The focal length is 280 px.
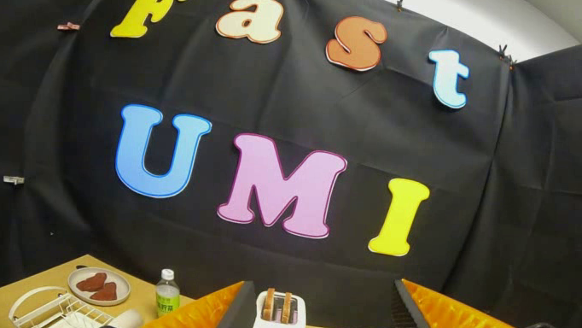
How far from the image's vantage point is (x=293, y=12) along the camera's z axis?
87.3 centimetres

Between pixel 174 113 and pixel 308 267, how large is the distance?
0.70 metres

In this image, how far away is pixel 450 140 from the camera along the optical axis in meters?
0.87

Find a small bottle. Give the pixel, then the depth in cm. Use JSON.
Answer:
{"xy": [167, 293], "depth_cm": 53.1}

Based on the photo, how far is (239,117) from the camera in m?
0.84

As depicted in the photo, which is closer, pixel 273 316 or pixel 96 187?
pixel 273 316

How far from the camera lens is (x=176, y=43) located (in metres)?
0.85

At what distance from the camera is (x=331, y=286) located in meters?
0.82

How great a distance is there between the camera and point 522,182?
74.9 centimetres

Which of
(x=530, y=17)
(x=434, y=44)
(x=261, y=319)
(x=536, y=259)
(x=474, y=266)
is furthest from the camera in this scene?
(x=530, y=17)

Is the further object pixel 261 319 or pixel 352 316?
pixel 352 316

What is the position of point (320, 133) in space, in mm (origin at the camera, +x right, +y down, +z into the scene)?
(89, -107, 851)

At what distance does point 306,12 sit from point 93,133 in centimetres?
91.1

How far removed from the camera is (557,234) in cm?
53.3

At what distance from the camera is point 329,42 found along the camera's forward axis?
2.873ft

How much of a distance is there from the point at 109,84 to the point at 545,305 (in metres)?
1.69

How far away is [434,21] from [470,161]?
68.1 centimetres

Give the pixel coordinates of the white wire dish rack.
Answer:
[54,320]

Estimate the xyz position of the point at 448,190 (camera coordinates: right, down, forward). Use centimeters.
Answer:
(54.5, 10.2, 86.0)
